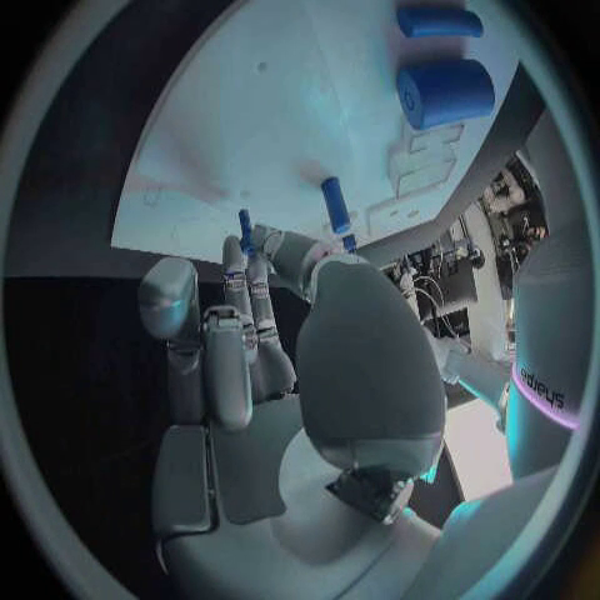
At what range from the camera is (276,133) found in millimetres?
86

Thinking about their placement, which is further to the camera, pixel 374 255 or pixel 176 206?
pixel 374 255

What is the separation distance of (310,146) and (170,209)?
0.119m

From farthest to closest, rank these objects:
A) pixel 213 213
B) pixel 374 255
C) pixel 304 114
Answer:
pixel 374 255 > pixel 213 213 > pixel 304 114

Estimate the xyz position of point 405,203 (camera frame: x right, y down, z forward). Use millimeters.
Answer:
(155, -108, 194)

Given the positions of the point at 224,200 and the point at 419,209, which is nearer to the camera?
the point at 224,200

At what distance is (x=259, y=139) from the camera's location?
8.7 centimetres

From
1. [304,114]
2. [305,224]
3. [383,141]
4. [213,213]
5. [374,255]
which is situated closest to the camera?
[304,114]

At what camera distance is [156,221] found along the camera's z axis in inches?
4.53

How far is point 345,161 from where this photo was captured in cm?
12.2

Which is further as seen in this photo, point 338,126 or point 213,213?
point 213,213

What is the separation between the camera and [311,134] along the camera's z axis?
0.092 metres

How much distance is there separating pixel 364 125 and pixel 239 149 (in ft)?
0.288

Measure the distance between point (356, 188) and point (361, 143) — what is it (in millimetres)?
56

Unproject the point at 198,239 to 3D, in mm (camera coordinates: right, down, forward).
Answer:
(-112, -54, 168)

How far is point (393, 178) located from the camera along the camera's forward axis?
0.139 m

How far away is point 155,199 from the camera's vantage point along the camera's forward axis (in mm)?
94

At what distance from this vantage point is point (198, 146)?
0.246 ft

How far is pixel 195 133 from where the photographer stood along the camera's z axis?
0.220 ft

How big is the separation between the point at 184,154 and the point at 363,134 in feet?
0.405

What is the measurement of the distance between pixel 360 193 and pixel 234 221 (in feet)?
0.462

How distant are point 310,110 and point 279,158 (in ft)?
0.118

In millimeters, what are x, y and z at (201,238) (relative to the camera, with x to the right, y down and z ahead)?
(-107, -55, 169)
